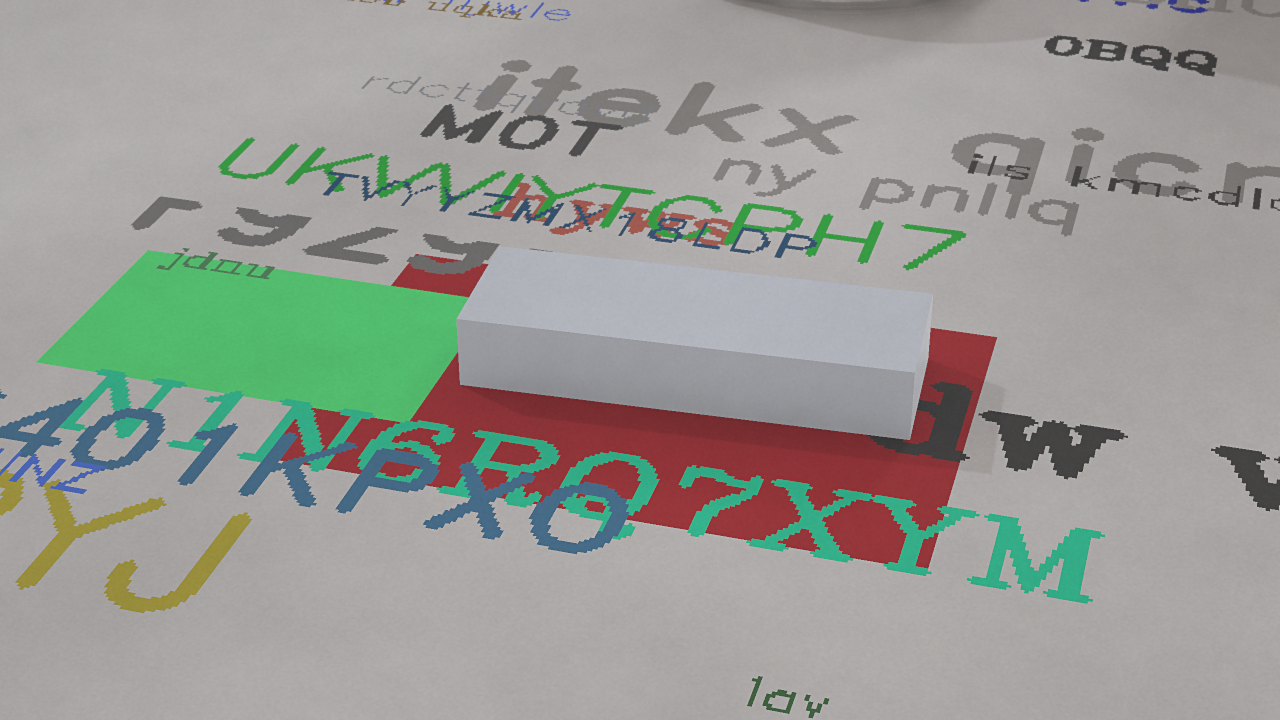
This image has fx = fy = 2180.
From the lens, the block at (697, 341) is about 41 centimeters away.
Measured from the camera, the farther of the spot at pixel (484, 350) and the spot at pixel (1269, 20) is the spot at pixel (1269, 20).
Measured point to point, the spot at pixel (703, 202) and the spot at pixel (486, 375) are 9 centimeters apart.
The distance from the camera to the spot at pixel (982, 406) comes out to 42 centimeters.
